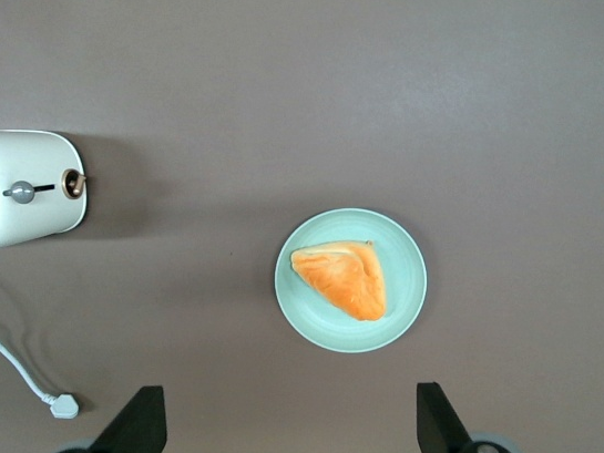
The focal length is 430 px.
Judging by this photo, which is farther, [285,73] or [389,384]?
[389,384]

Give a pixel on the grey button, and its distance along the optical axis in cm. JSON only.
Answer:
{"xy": [20, 191], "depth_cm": 45.9}

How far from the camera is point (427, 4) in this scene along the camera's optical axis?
0.509 meters

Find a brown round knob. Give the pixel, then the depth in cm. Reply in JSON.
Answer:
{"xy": [73, 183], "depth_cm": 55.8}

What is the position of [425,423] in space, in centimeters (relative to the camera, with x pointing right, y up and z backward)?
(3.7, -6.0, -12.6)

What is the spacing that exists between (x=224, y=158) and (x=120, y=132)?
14.6cm

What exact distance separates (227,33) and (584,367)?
65.2 centimetres

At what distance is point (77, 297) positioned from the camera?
2.088 ft

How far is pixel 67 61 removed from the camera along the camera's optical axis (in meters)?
0.575

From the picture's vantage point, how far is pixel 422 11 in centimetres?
51.1

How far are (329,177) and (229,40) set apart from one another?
0.701 feet

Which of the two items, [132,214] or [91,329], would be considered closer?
[132,214]

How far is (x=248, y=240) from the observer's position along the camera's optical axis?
0.588 m

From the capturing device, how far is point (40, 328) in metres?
0.654

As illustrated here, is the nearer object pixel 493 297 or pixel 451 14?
pixel 451 14

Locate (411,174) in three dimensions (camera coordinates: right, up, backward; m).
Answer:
(0.141, 0.067, -0.546)

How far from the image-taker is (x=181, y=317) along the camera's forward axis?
62.2 cm

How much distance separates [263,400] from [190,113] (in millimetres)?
421

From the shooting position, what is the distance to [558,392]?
0.575 metres
